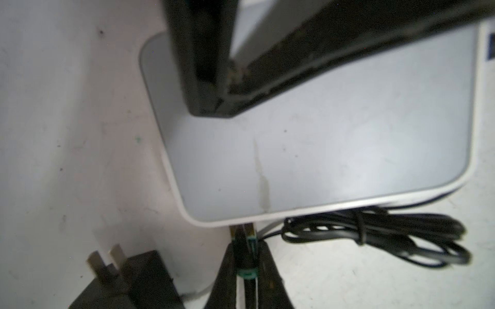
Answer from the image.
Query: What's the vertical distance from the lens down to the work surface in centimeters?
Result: 8.1 cm
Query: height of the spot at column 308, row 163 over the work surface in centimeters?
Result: 1.9 cm
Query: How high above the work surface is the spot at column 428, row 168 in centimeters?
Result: 1.9 cm
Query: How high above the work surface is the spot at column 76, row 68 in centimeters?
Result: 0.0 cm
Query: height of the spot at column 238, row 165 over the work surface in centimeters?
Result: 2.0 cm
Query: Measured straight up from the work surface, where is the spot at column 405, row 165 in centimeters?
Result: 1.9 cm
